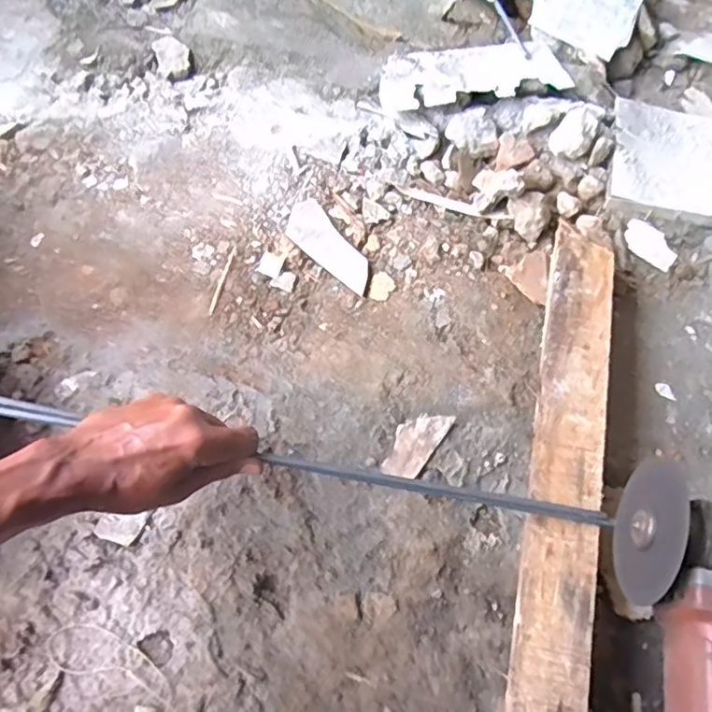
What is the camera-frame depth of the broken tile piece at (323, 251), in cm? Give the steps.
Edge pixels: (291, 209), (366, 285)
Actual size across the view ~ 11.6 cm
Size in pixels = sqrt((366 - 291)**2 + (285 - 209)**2) = 107 px
Focal length ~ 580 px
Depth = focal length * actual size / size in pixels = 580 * 11.6 / 107 = 62.9 cm
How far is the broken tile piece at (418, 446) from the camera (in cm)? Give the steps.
Edge pixels: (381, 471), (455, 416)
Actual size across the view ~ 8.7 cm
Size in pixels = sqrt((455 - 381)**2 + (471 - 416)**2) = 92 px
Depth = focal length * actual size / size in pixels = 580 * 8.7 / 92 = 54.8 cm
